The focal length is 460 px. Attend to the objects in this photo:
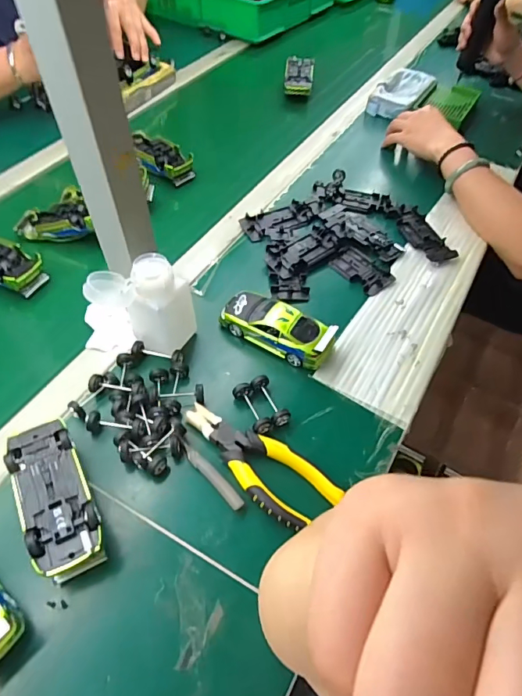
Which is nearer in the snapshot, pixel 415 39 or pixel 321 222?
pixel 321 222

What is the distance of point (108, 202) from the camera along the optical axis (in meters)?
0.406

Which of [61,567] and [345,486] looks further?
[345,486]

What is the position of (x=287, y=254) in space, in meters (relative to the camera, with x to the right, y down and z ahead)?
(0.035, -0.119, 0.588)

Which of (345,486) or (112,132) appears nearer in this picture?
(112,132)

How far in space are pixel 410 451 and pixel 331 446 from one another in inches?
10.54

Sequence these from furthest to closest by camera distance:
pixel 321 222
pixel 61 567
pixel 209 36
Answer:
1. pixel 209 36
2. pixel 321 222
3. pixel 61 567

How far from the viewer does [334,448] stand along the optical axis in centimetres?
44.5

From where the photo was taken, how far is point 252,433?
0.434 meters

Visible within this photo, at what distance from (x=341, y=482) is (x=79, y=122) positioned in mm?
371

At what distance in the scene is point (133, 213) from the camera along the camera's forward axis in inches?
16.57

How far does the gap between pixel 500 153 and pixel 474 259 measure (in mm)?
301

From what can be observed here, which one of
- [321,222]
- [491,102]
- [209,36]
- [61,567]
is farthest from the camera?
[209,36]

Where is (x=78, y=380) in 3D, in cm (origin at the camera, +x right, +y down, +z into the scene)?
(-19.2, 3.5, 48.3)

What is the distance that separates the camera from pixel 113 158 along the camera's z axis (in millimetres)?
375

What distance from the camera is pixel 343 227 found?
615mm

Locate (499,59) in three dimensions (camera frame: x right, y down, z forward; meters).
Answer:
(0.423, -0.509, 0.814)

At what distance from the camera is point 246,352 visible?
1.688ft

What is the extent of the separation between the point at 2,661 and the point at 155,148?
2.133 feet

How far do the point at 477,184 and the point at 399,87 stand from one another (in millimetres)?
332

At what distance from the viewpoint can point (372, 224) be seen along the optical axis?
0.636 m

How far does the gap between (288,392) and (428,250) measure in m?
0.291

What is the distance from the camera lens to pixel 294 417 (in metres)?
0.463
